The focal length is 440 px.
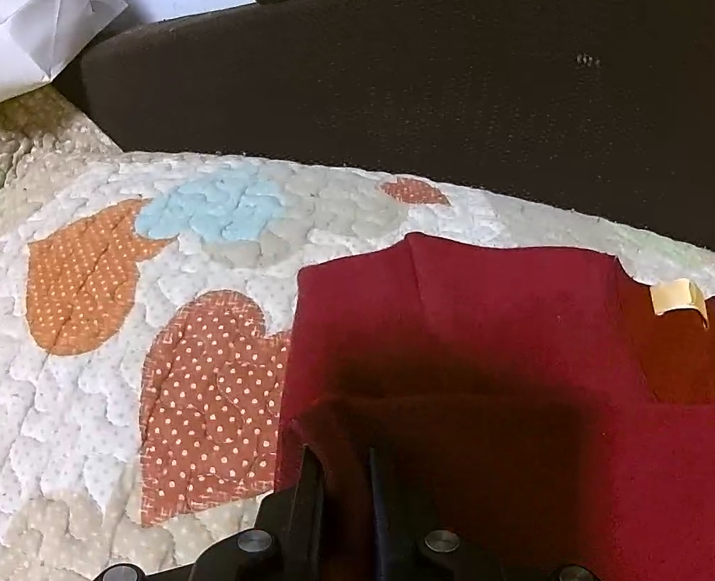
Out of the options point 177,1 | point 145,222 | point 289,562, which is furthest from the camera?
point 177,1

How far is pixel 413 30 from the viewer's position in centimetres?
24.9

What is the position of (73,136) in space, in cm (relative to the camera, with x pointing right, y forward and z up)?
(-25.5, 32.0, 15.1)

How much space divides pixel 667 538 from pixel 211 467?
167 mm

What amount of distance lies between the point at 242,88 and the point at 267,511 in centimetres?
29.4

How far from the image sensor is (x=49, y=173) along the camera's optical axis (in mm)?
280

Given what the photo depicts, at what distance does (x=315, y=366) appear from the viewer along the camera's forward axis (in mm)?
139

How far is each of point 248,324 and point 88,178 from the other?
202mm

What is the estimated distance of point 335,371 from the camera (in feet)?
0.454

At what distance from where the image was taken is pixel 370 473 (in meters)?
0.098

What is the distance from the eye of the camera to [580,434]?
130mm

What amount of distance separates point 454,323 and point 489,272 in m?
0.035

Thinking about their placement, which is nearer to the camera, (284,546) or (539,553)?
(284,546)

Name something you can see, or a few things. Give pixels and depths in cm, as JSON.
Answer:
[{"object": "maroon shirt", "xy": [669, 495], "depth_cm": 11.4}]

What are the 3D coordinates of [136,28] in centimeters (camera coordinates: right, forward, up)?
(-20.3, 32.3, 26.0)

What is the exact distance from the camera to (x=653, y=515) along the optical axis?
11.0 centimetres

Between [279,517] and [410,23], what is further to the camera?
[410,23]

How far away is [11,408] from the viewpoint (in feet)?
0.465
